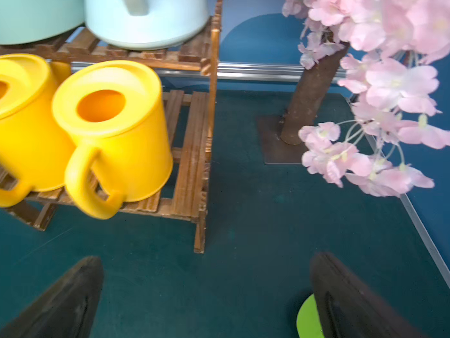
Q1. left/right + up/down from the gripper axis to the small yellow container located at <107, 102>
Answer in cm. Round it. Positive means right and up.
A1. [-9, 3]

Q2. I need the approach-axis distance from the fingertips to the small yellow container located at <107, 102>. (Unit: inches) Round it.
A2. 6

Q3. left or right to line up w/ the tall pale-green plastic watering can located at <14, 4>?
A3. left

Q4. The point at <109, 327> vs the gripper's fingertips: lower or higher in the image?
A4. lower

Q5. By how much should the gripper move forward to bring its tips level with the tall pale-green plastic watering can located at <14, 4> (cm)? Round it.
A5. 19

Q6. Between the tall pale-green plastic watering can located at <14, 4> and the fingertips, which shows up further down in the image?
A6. the fingertips

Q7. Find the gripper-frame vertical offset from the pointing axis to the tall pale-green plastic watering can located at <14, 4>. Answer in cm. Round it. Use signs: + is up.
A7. 11

